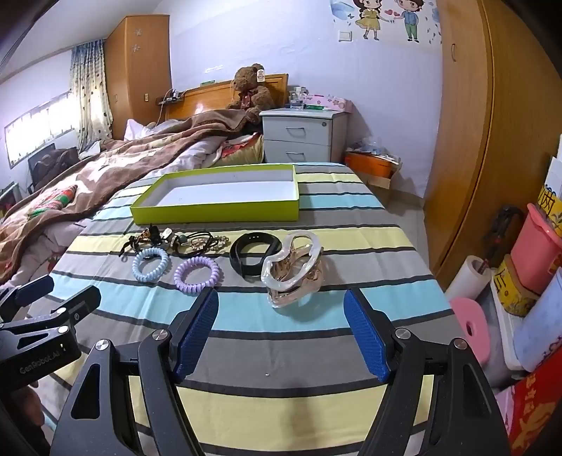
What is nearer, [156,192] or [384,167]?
[156,192]

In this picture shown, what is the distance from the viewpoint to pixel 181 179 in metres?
0.417

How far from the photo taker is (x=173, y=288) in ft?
0.692

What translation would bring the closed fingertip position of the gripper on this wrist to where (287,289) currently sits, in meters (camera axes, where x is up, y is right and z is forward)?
(-0.007, 0.006, 0.045)

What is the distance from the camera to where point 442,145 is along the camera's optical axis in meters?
0.849

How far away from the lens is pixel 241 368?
0.146 m

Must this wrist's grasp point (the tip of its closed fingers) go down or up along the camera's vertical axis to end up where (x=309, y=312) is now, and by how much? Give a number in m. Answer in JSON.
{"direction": "down", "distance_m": 0.034}

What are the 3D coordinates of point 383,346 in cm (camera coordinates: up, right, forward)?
(-4.2, 3.9, 6.7)

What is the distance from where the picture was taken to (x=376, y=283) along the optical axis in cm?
21.0

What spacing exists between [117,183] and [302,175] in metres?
0.671

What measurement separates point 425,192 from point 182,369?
1625 mm

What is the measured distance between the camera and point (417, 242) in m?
1.018

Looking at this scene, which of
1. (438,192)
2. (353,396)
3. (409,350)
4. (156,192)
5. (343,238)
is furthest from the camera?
(438,192)

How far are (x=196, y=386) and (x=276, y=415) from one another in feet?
0.214

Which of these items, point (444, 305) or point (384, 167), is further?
point (384, 167)

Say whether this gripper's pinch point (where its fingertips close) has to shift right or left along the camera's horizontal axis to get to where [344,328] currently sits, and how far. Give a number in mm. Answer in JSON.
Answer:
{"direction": "right", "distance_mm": 56}

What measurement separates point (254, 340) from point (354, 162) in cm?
123.5

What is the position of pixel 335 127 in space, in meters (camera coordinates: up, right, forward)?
(0.565, 0.291, 1.000)

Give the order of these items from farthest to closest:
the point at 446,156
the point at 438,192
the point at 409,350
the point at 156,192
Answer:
the point at 438,192, the point at 446,156, the point at 156,192, the point at 409,350

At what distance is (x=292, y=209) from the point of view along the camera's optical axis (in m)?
0.295

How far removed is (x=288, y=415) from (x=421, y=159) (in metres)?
1.540

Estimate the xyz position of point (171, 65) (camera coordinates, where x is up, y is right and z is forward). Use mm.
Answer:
(1871, -1178, 1591)

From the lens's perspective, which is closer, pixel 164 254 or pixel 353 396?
pixel 353 396

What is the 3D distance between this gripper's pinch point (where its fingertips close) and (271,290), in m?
0.066

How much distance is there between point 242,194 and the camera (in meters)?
0.377

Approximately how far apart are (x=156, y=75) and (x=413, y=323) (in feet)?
8.738

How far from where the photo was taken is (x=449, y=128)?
71.4 cm
